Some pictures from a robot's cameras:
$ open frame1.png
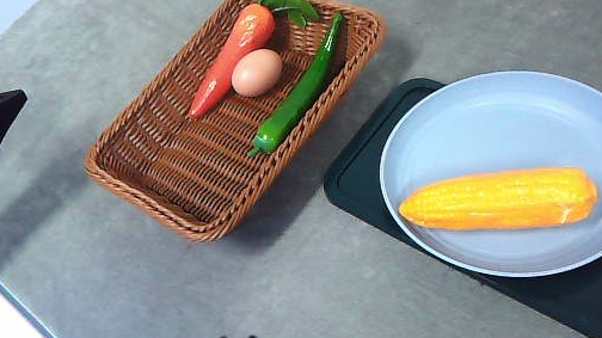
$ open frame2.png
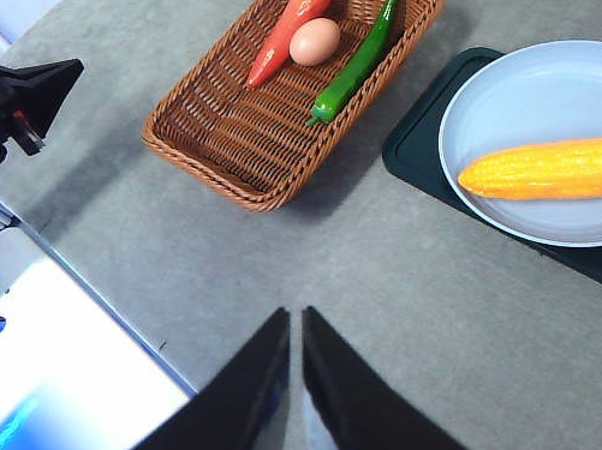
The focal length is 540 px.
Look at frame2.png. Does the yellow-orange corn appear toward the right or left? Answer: right
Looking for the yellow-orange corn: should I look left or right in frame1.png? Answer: right
